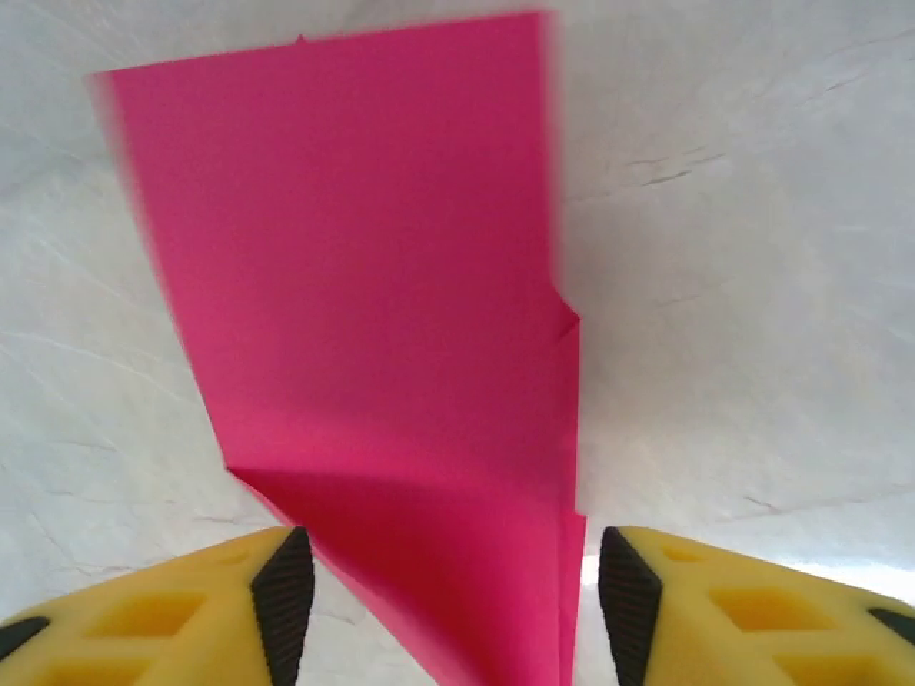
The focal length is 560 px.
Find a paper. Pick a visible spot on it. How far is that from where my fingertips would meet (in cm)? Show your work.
Where the fingertips would meet: at (454, 557), depth ≈ 9.3 cm
Paper: at (345, 199), depth ≈ 13.8 cm
Ahead = object depth - fingertip depth = 13.8 - 9.3 = 4.5 cm
Right of the fingertips ≈ -2.6 cm
Down from the fingertips ≈ -7.1 cm
Straight-line distance = sqrt(ahead^2 + right^2 + down^2) = sqrt(4.5^2 + (-2.6)^2 + (-7.1)^2) = 8.8 cm
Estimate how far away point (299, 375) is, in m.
0.150
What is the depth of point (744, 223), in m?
0.121
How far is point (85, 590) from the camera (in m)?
0.069
